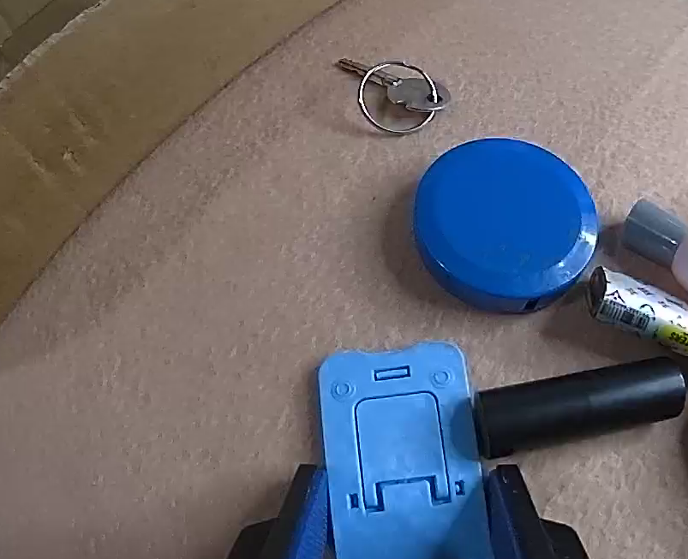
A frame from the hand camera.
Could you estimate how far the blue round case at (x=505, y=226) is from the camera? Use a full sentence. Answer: The photo places the blue round case at (x=505, y=226) at a depth of 130 mm.
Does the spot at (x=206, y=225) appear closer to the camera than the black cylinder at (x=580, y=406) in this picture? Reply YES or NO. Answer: NO
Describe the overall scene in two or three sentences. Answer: Several small items lie on a tan, fabric-like surface with a curved brownish-yellow border at the upper left. There is a key on a ring, a round plastic item, a black cylinder and a few tube-like objects at the right edge. A flat light blue plastic piece sits between the gripper's fingers at the bottom.
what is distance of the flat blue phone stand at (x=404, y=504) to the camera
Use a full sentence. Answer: From the viewpoint of this photo, the flat blue phone stand at (x=404, y=504) is 111 mm away.
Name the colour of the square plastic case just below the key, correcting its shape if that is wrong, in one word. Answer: Round
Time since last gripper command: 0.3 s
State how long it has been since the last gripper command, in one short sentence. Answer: It has been 0.3 s since the last gripper command.
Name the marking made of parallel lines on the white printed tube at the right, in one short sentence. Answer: It has a barcode printed on it.
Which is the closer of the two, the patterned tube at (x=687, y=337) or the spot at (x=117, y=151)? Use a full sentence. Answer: In this photo, of the patterned tube at (x=687, y=337) and the spot at (x=117, y=151), the one closer to the camera is the patterned tube at (x=687, y=337).
